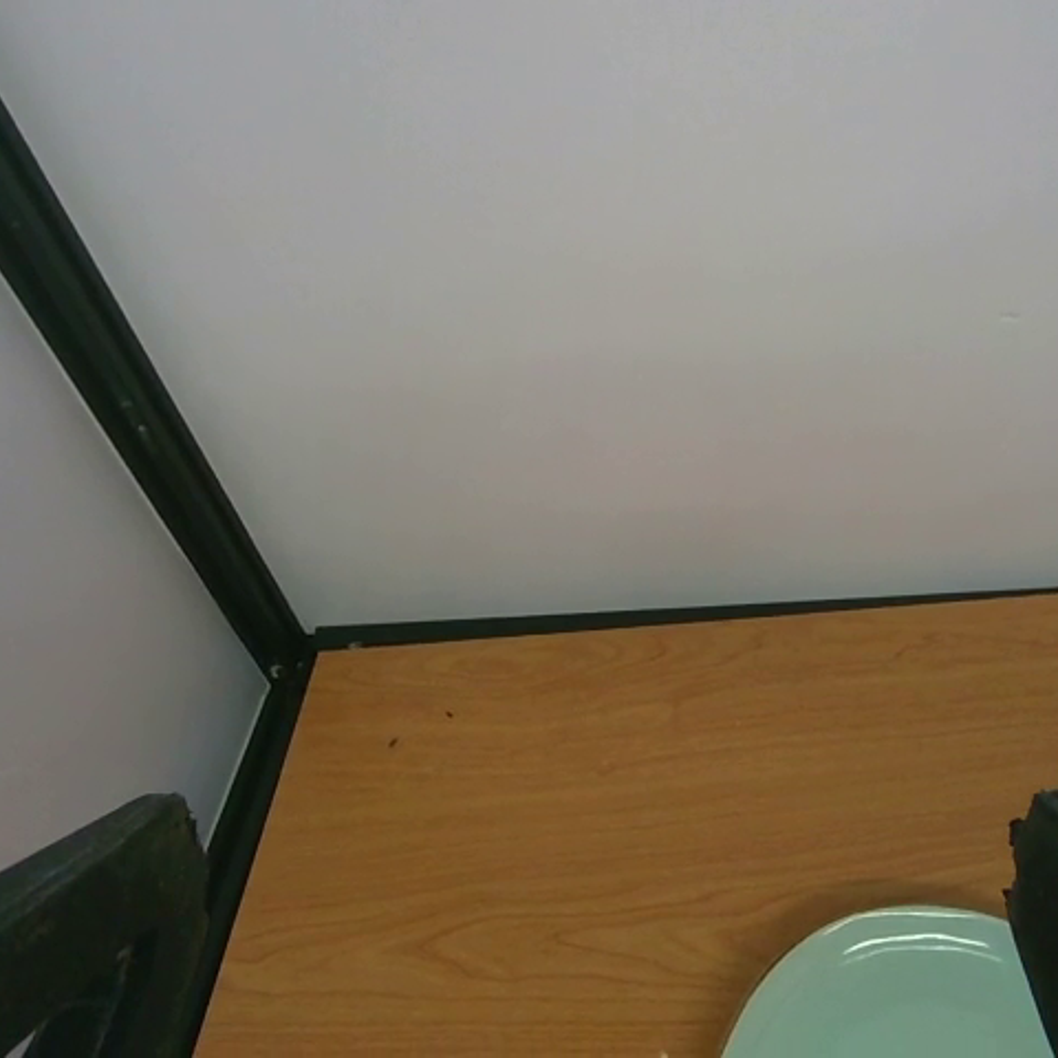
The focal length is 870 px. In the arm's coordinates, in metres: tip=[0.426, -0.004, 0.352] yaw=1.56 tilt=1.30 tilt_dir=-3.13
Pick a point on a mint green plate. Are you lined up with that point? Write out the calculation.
Mint green plate: at (889, 981)
Where the gripper would land if lowered straight down: below the image
Gap right in the image ≈ 0.090 m
Gap up in the image ≈ 0.110 m
Image right, in the arm's axes = (cos(yaw), sin(yaw)) = (cos(1.56), sin(1.56)) = (0.011, 1.000)
Image up, in the arm's axes = (-sin(yaw), cos(yaw)) = (-1.000, 0.011)
Move = gap right × image right + gap up × image up = 0.090 × (0.011, 1.000) + 0.110 × (-1.000, 0.011) = (-0.109, 0.091) m
New position = tip + move = (0.426, -0.004) + (-0.109, 0.091) = (0.317, 0.087) m
Distance to move = √((-0.109)² + 0.091²) = 0.142 m
Lined up (within 0.02 m)? 0.142 ≥ 0.02, so no
